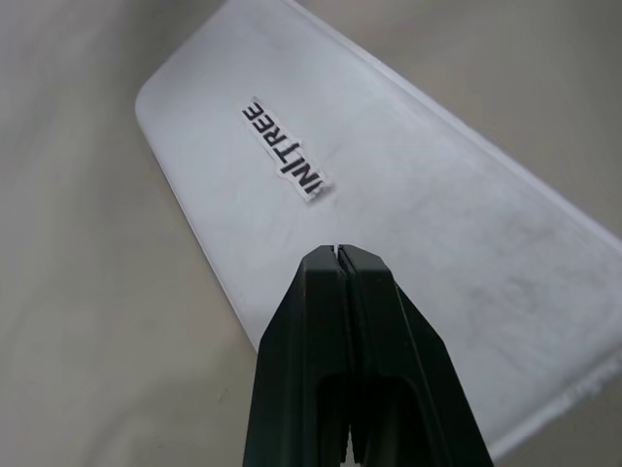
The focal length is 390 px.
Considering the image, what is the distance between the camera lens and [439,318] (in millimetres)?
96

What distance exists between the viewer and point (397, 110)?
0.402ft

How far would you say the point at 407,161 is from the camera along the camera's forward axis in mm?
114

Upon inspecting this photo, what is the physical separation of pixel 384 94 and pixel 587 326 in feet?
0.29

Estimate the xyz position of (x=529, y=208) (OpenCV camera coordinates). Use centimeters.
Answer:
(5.6, -0.7, 9.7)

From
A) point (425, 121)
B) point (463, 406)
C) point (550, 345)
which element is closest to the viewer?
point (463, 406)

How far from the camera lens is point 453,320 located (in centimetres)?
9.4

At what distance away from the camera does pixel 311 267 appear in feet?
0.25

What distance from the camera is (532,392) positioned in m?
0.08

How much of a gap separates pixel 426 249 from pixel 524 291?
0.082 feet

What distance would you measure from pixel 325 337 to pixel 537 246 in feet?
0.21

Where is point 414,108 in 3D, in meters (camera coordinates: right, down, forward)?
(0.033, -0.040, 0.121)

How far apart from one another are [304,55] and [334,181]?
6.1 cm

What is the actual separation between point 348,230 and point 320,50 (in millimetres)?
78

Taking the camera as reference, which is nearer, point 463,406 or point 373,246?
point 463,406

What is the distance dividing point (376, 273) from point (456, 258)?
0.04m

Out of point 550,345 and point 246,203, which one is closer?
point 550,345

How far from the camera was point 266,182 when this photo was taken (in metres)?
0.14

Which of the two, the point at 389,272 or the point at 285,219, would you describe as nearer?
the point at 389,272

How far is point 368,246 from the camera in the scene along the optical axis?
0.11m

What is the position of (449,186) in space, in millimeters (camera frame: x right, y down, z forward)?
(38, -14, 106)

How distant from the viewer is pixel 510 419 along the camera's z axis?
8.3cm

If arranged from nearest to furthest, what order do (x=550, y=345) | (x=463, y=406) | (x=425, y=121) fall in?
1. (x=463, y=406)
2. (x=550, y=345)
3. (x=425, y=121)
